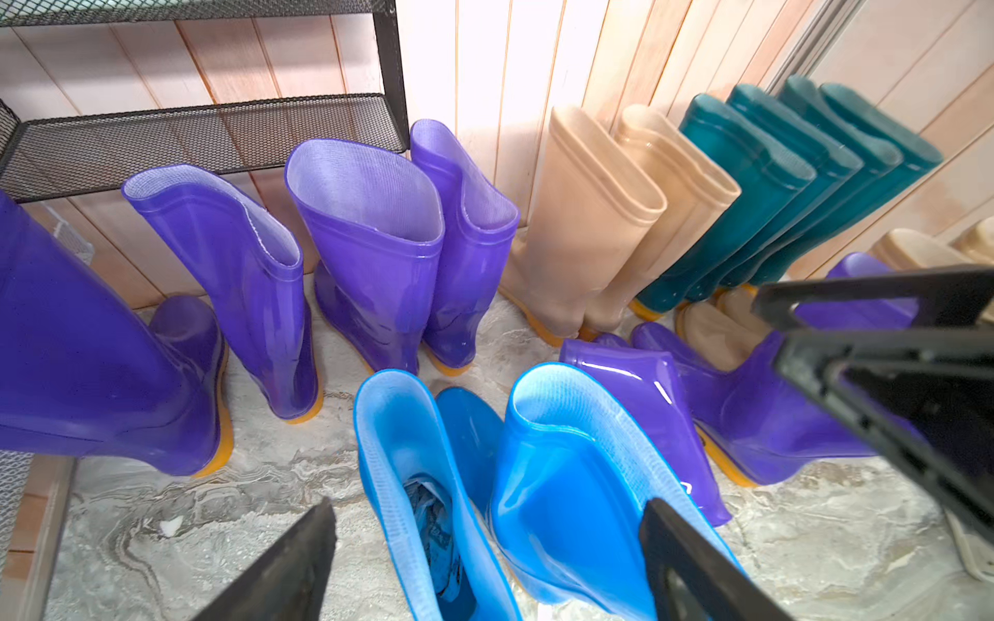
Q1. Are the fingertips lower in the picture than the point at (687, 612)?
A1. no

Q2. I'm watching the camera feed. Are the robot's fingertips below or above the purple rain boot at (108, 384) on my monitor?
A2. below

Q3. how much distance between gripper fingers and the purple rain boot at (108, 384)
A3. 350 millimetres

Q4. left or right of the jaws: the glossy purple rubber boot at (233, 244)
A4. left

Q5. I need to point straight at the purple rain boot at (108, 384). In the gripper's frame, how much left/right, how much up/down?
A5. left: 300 millimetres / down: 80 millimetres

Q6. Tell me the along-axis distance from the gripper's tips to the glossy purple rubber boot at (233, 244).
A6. 231 millimetres

